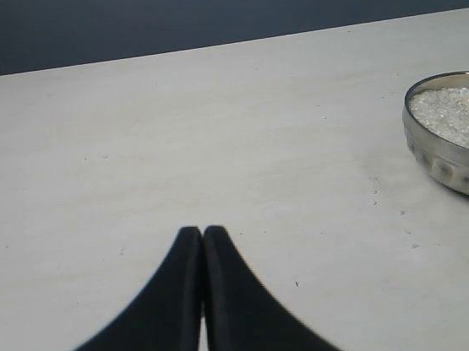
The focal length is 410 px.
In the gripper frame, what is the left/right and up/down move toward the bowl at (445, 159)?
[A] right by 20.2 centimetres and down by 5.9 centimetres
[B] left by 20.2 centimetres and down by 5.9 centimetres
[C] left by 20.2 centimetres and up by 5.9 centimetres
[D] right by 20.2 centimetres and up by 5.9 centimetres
A
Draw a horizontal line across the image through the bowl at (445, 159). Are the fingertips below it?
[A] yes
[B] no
A
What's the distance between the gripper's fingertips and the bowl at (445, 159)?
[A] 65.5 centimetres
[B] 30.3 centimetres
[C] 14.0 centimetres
B
